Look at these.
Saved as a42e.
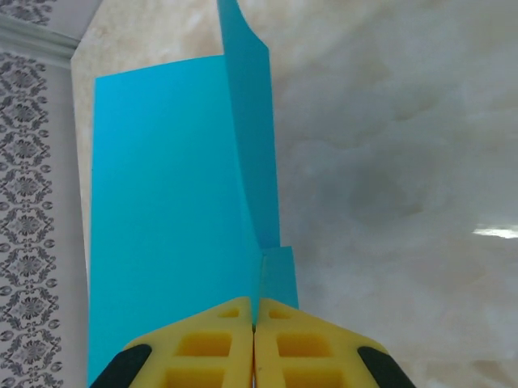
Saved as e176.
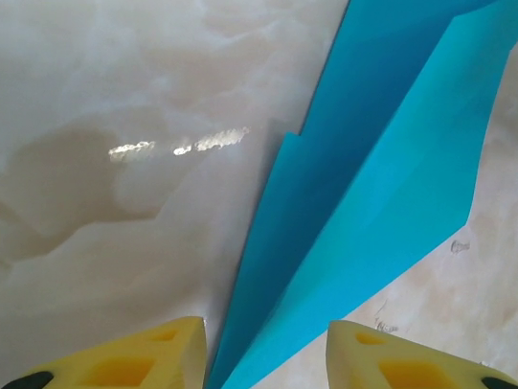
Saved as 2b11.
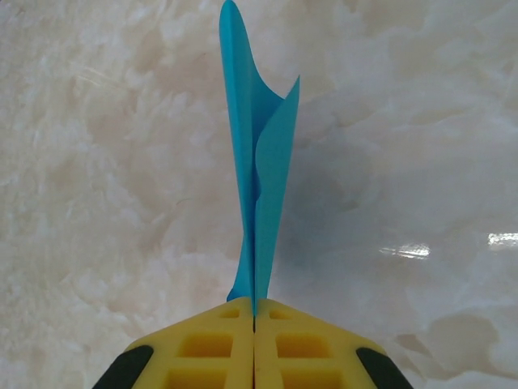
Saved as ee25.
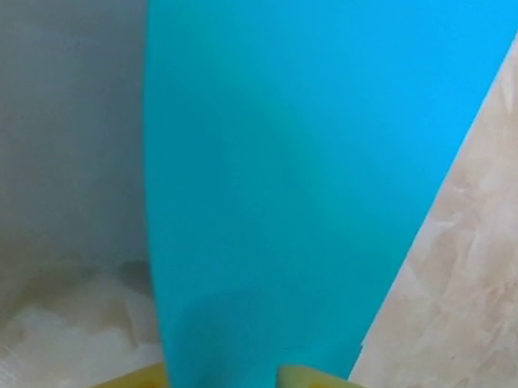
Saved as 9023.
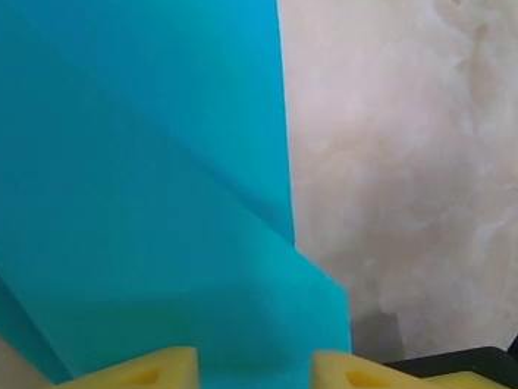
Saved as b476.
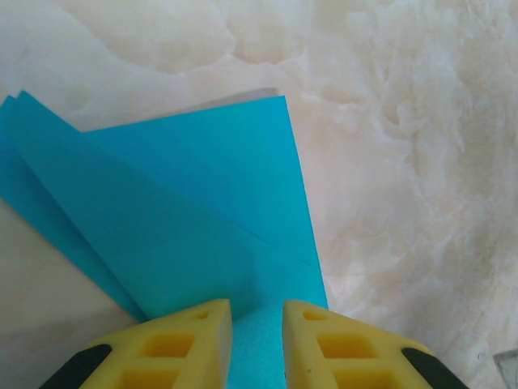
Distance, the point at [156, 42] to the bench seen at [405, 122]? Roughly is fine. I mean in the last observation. 114 millimetres
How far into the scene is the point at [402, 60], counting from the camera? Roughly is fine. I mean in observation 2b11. 157 millimetres
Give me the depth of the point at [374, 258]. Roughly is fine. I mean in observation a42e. 161 millimetres
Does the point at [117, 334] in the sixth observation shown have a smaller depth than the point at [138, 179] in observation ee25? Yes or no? yes
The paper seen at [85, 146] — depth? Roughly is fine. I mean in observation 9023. 79 millimetres
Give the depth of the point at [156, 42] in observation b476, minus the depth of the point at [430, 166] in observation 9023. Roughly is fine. -82 millimetres
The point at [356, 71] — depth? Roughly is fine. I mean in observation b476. 122 millimetres
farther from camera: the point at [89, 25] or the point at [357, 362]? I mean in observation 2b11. the point at [89, 25]
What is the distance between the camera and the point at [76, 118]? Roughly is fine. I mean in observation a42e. 511 millimetres
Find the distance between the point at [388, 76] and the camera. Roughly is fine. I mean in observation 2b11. 160 millimetres
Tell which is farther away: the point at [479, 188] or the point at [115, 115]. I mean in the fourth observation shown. the point at [479, 188]
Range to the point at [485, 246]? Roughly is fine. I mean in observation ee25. 216 millimetres
